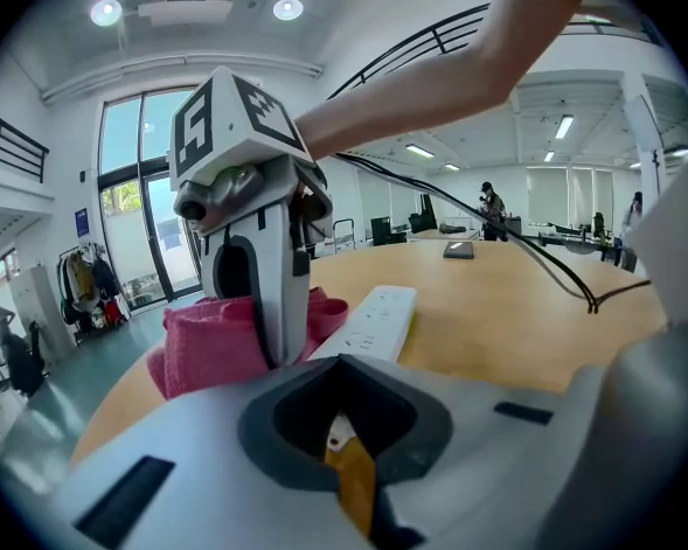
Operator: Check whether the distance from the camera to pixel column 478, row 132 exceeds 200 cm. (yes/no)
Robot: yes
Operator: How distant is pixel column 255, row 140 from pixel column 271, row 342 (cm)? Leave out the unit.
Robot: 13.0
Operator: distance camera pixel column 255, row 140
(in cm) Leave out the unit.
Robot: 8.5
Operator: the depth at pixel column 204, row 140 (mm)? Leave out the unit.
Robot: 89
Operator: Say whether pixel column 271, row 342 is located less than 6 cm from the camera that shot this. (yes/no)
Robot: no
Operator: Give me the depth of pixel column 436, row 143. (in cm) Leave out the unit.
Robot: 335.8
